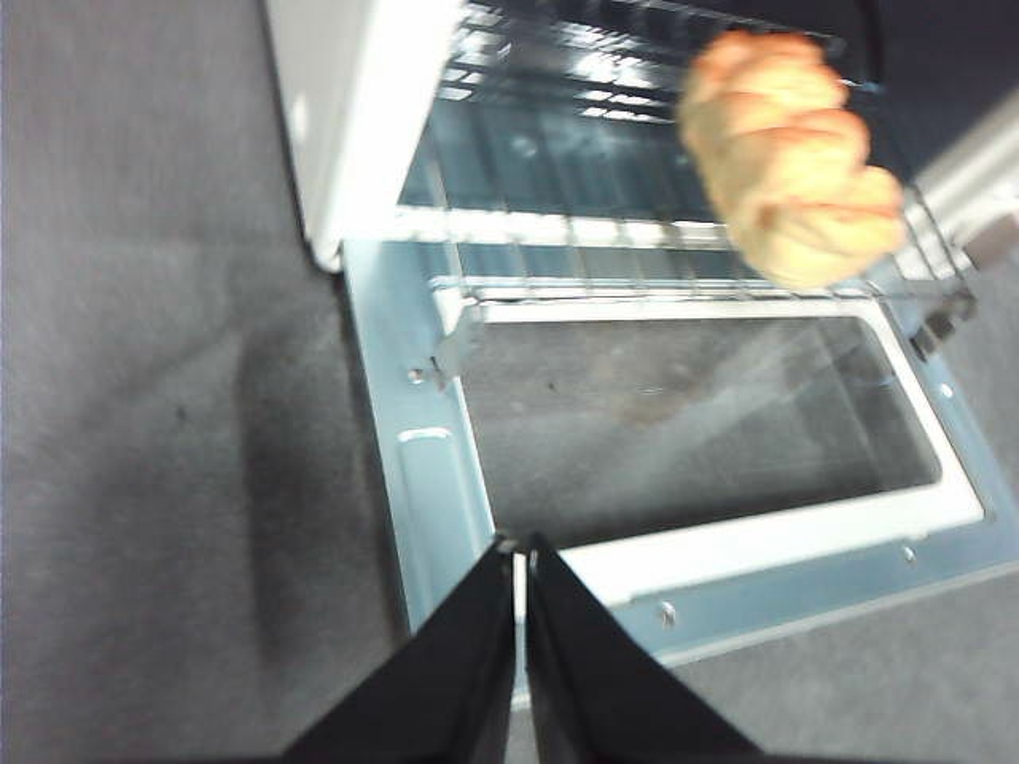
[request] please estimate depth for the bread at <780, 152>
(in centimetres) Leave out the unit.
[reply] 25
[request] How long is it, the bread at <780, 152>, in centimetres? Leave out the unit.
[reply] 11
